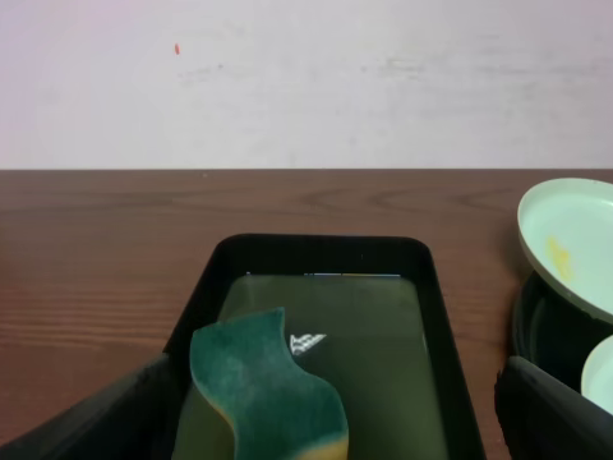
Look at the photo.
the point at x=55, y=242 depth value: 18.1 in
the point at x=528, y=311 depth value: 12.7 in
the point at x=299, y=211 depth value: 19.6 in
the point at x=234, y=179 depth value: 22.8 in
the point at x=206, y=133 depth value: 22.6 in
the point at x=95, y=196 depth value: 21.7 in
